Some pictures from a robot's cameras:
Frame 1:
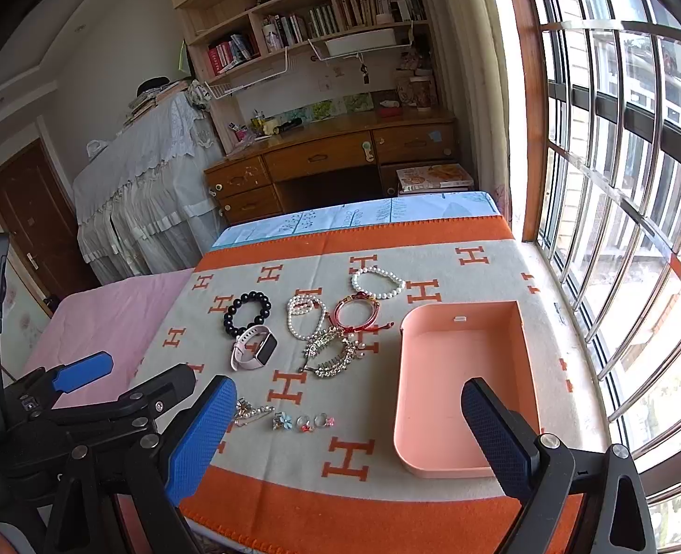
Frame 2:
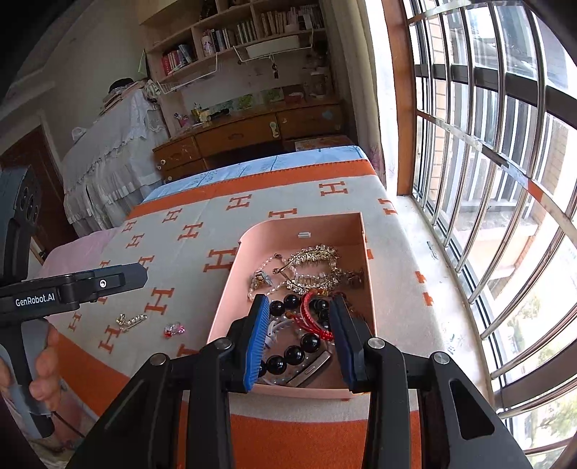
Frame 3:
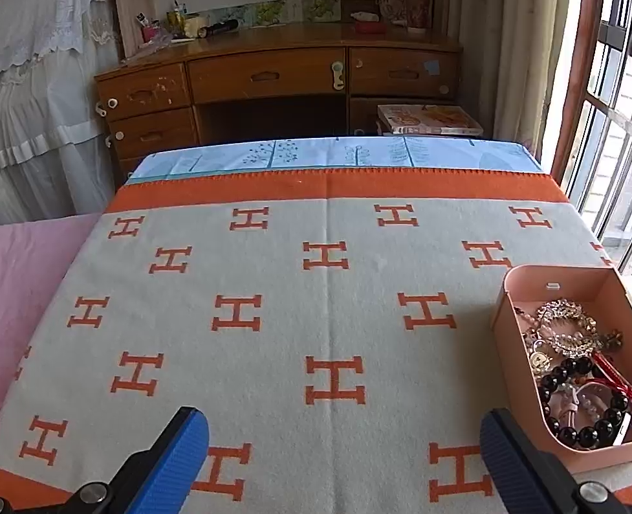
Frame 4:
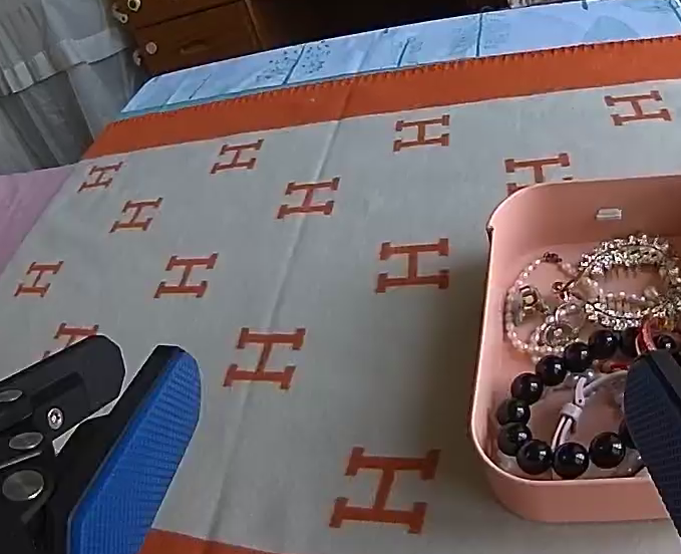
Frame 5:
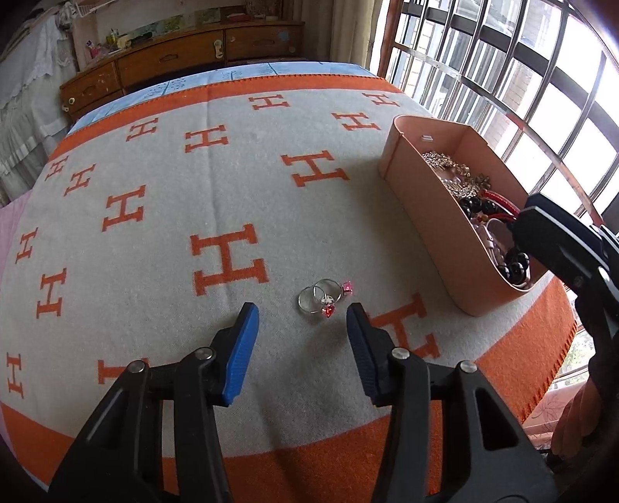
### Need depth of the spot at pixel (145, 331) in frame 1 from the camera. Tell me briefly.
Close to 28.1 inches.

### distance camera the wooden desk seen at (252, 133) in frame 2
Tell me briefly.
Close to 41.7 inches.

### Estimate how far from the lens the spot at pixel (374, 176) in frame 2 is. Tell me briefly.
Looks like 15.0 inches.

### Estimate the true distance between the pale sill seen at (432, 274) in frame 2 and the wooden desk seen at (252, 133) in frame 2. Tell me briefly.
Roughly 42.2 inches.

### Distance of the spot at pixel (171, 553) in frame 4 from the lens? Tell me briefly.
Looks like 11.6 inches.

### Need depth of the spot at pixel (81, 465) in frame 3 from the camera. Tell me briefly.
About 9.7 inches from the camera.

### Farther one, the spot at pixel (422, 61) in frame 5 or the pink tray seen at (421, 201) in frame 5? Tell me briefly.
The spot at pixel (422, 61) in frame 5 is more distant.

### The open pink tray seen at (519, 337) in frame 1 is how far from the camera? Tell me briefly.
Looks like 9.9 inches.

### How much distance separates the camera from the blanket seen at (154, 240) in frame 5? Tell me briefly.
It's about 5.8 inches away.

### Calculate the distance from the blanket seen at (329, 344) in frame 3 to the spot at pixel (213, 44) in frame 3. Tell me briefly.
About 49.6 inches, straight-line.

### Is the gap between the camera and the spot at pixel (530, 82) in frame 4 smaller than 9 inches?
no

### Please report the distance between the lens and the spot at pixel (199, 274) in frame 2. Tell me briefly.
The depth is 11.0 inches.

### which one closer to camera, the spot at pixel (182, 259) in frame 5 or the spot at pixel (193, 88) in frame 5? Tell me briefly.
Going with the spot at pixel (182, 259) in frame 5.

